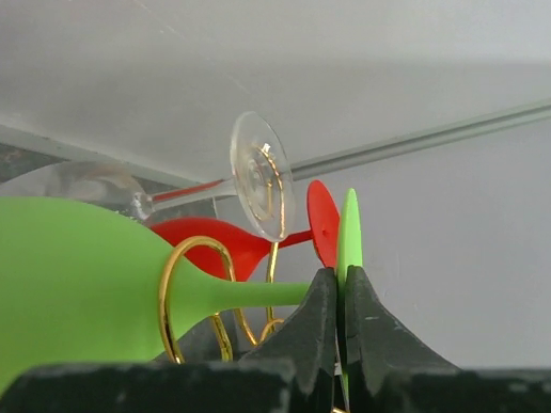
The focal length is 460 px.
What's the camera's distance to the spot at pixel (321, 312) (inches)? 3.9 in
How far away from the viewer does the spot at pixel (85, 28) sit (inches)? 16.1 in
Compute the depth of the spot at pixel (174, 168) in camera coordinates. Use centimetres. 80.7 cm
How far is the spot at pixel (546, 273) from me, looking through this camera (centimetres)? 73.9 cm
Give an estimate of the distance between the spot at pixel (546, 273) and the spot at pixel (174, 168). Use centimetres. 66.4 cm
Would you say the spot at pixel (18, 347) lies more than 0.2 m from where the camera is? No
